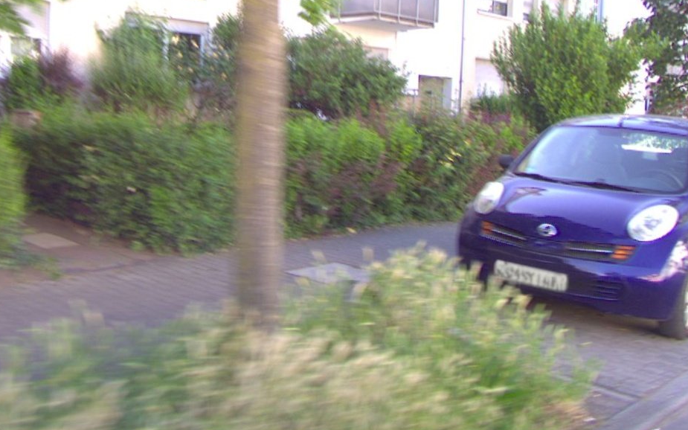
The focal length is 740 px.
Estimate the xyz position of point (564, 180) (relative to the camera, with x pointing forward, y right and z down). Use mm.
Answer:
(6280, 1697, -281)

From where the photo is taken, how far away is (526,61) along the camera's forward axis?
44.7 ft

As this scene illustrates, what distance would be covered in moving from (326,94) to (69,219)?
24.2 feet

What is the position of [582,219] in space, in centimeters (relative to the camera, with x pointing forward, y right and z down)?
(576, 166, 0)

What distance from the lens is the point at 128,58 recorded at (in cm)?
1204

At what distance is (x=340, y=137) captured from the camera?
8.75 meters

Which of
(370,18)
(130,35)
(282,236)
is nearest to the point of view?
(282,236)

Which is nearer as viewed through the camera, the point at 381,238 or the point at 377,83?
the point at 381,238

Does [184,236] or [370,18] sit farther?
[370,18]

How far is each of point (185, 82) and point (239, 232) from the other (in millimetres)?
7638

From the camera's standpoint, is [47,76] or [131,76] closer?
[47,76]

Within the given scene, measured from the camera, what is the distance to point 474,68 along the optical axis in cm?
2501

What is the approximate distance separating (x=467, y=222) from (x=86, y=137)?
402cm

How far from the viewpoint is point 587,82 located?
1333 cm

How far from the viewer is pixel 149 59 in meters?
12.4

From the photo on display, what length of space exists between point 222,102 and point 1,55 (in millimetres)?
4861

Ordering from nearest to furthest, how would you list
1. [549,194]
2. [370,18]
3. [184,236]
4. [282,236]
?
[549,194] < [184,236] < [282,236] < [370,18]

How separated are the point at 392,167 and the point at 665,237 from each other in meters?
4.22

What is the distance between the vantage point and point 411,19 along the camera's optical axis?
65.0 feet

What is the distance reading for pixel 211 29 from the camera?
14.7 m

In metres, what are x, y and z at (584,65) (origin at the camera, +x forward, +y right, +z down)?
(13.28, 3.98, -2.46)

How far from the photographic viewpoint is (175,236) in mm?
6997

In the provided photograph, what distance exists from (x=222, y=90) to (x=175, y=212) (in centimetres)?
856
